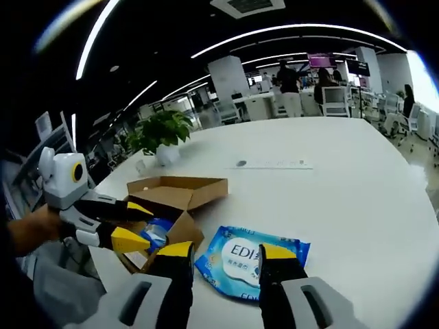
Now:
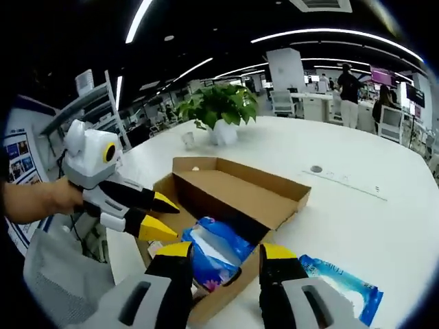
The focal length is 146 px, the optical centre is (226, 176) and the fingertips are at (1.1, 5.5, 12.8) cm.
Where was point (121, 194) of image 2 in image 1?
[95, 210]
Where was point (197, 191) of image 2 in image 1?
[149, 203]
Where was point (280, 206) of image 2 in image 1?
[199, 197]
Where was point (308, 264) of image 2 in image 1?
[224, 232]
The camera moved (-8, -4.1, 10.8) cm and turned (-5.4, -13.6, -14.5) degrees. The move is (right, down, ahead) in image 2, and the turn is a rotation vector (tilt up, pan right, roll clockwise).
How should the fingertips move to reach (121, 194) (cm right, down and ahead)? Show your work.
Match in image 1: (95, 210)
Lens distortion: too large to triangulate
Depth by eye: about 16.9 cm
Right of the camera: about -15.0 cm
Down from the camera: about 2.6 cm
Offset = (right, down, depth) - fingertips = (-15.0, 2.6, 16.9) - (1.1, 5.5, 12.8) = (-16.1, -2.9, 4.1) cm
Between the fingers? no
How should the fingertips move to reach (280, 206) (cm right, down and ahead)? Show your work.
Match in image 1: (199, 197)
Lens distortion: too large to triangulate
Depth by eye: about 24.3 cm
Right of the camera: about 9.6 cm
Down from the camera: about 5.4 cm
Offset = (right, down, depth) - fingertips = (9.6, 5.4, 24.3) - (1.1, 5.5, 12.8) = (8.5, -0.1, 11.5) cm
Between the fingers? no
